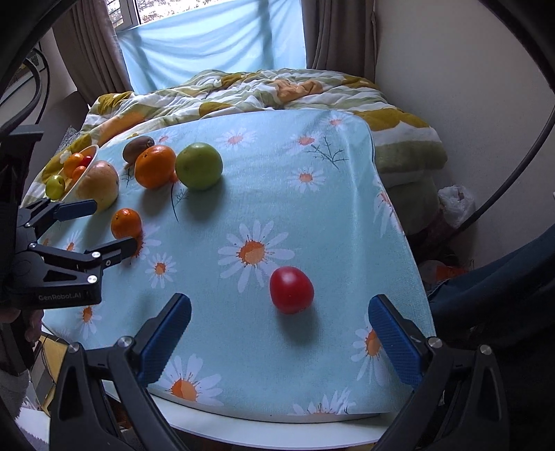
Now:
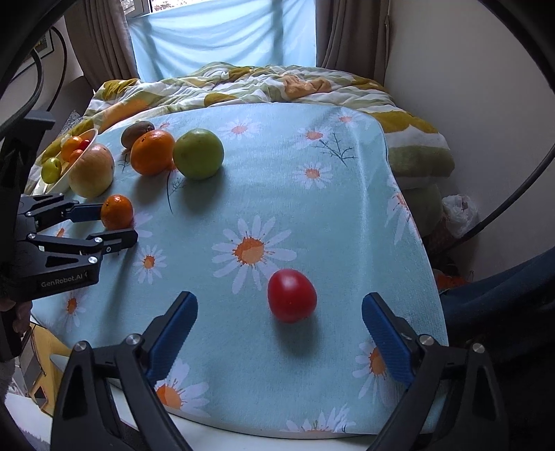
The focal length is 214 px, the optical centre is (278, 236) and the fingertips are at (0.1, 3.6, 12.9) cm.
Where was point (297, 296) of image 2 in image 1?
[295, 290]
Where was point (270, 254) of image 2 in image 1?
[270, 254]
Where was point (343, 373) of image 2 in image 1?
[343, 358]
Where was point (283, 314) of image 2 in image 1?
[284, 306]
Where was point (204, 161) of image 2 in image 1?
[205, 173]
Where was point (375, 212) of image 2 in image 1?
[365, 210]
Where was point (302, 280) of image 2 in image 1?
[300, 276]
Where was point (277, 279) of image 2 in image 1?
[277, 276]
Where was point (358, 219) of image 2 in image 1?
[350, 217]
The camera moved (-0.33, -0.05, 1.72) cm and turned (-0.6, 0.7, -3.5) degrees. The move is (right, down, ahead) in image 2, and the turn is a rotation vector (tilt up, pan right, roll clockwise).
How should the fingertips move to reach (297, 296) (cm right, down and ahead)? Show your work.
In image 1: (295, 290)
Lens distortion: small
Without the rotation = (295, 290) rotated by (0.6, -0.7, 3.5) degrees = (289, 288)
Parallax in x = 289 − 297 = -8 px, too small to triangulate
Estimated depth ≈ 12.0 cm
Right of the camera = (x − centre x) × depth ÷ focal length = (297 − 278) × 12.0 ÷ 214 = 1.1 cm
Down from the camera = (y − centre y) × depth ÷ focal length = (296 − 236) × 12.0 ÷ 214 = 3.4 cm
Offset = (right, down, depth) − fingertips = (1.1, 3.4, 12.0) − (0.1, 3.6, 12.9) = (1.0, -0.2, -0.9) cm
Between the fingers? yes
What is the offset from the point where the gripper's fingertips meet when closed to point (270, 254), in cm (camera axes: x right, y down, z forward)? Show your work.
In image 1: (270, 254)
Lens distortion: small
Without the rotation = (270, 254) rotated by (0.6, -0.7, 3.5) degrees = (266, 251)
Parallax in x = 266 − 270 = -4 px, too small to triangulate
Estimated depth ≈ 16.1 cm
Right of the camera = (x − centre x) × depth ÷ focal length = (270 − 278) × 16.1 ÷ 214 = -0.6 cm
Down from the camera = (y − centre y) × depth ÷ focal length = (254 − 236) × 16.1 ÷ 214 = 1.4 cm
Offset = (right, down, depth) − fingertips = (-0.6, 1.4, 16.1) − (0.1, 3.6, 12.9) = (-0.7, -2.2, 3.2) cm
Between the fingers? no
